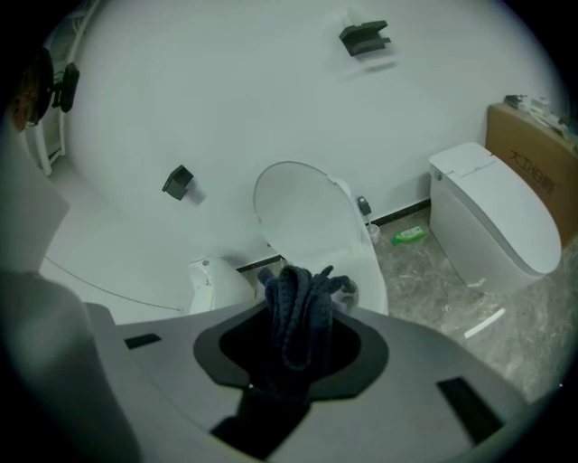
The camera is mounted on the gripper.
Prompt: Could you estimate how much farther point [216, 264] is from the camera than point [250, 167]? Roughly is fine.
Response: Estimated 32cm.

Prompt: What distance is point [282, 179] from the camera at? Roughly is fine.
Response: 39cm or so.

Prompt: What distance is point [309, 116] from the camera at? Roughly is fine.
Response: Its depth is about 47cm.

Prompt: So how far away from us is point [196, 312] in this picture? Roughly is fine.
Response: Maybe 85cm.

Prompt: How far back from point [276, 324] is point [203, 146] along the optical axis? Roughly is fine.
Response: Around 47cm deeper.

